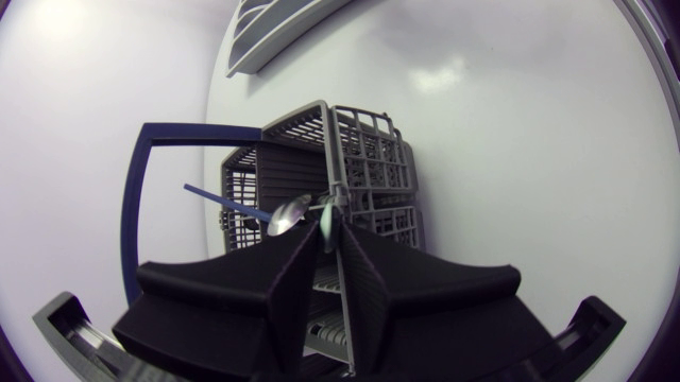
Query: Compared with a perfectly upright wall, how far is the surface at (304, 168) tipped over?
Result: Around 2°.
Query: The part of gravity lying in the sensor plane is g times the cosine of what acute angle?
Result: Around 50°.
